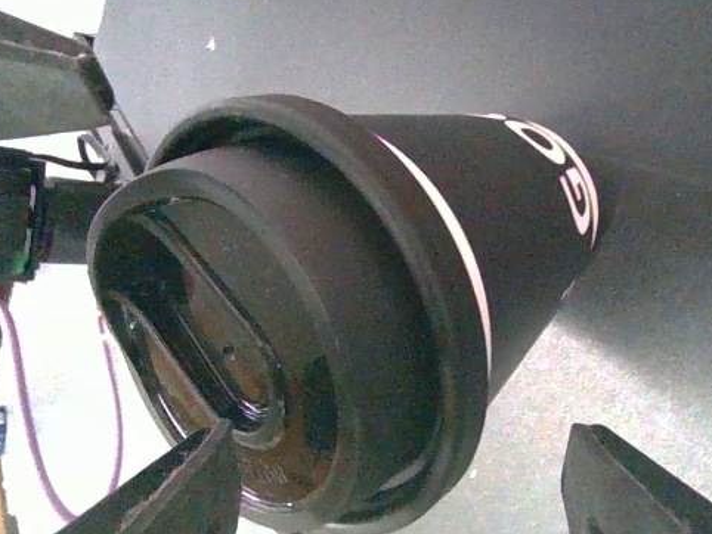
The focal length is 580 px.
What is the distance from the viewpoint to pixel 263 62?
1.107ft

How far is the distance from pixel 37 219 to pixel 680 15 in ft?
1.27

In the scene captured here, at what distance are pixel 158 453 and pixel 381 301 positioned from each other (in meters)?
0.39

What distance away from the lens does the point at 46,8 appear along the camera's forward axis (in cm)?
60.5

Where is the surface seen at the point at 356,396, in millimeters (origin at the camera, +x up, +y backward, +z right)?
(-18, -80, 0)

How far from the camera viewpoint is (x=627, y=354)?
0.561 feet

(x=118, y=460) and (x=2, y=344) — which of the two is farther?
(x=2, y=344)

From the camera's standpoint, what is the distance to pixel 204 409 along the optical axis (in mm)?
113

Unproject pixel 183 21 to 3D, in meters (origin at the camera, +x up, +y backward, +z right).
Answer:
(0.181, -0.425, -0.126)

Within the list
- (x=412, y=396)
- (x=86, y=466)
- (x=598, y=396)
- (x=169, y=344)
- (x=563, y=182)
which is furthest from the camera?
(x=86, y=466)

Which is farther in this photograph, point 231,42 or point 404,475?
point 231,42

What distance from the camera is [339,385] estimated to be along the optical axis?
81mm

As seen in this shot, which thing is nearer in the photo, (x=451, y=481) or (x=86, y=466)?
(x=451, y=481)

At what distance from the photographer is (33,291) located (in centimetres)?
72.7

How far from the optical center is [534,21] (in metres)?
0.20

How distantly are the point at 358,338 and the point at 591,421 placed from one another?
12.9 cm

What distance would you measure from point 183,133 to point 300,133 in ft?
0.10

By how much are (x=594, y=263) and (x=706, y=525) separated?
128 millimetres

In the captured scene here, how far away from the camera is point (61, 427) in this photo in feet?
2.01

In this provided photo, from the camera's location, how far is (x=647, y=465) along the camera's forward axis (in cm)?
7.5

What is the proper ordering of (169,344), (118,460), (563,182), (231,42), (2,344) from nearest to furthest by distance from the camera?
(169,344) < (563,182) < (231,42) < (118,460) < (2,344)

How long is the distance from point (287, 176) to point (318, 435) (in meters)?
0.04

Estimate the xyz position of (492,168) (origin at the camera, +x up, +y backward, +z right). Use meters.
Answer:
(0.020, -0.114, 0.027)
